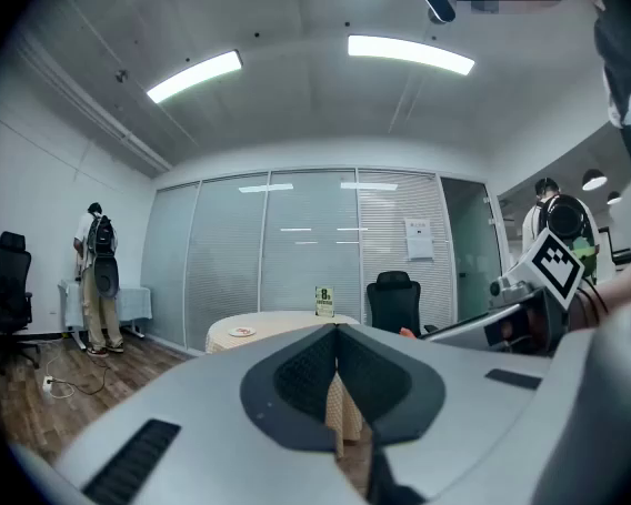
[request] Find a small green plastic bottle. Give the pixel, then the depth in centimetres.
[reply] I don't see a small green plastic bottle.
[request] Is there a plate in this image? Return a boolean.
[reply] True
